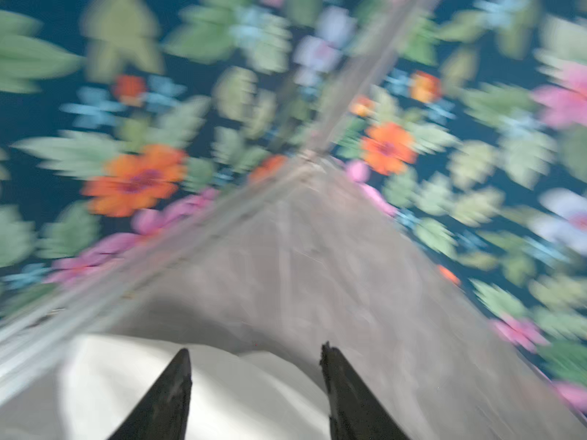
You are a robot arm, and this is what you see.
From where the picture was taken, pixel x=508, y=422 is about 39 centimetres away.
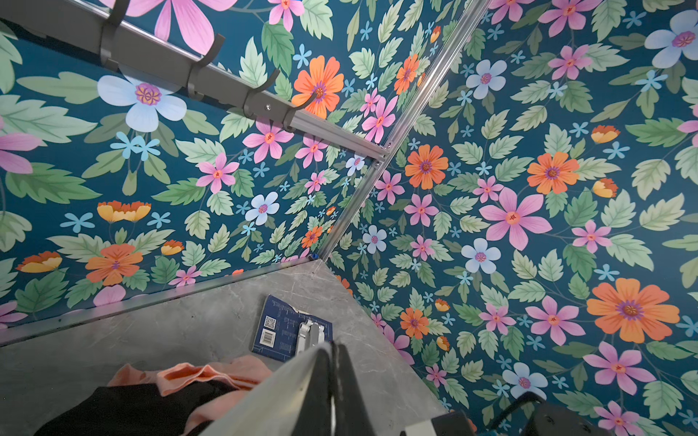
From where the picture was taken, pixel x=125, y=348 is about 38 centimetres away.
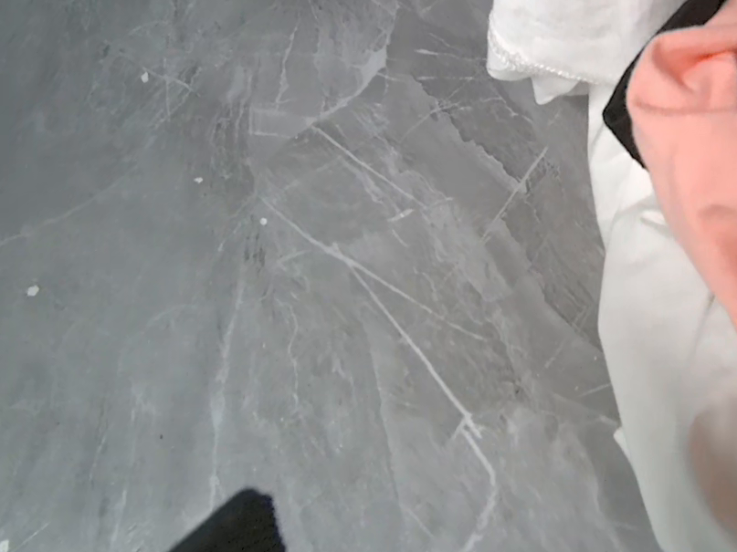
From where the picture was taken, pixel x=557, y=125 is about 27 centimetres away.
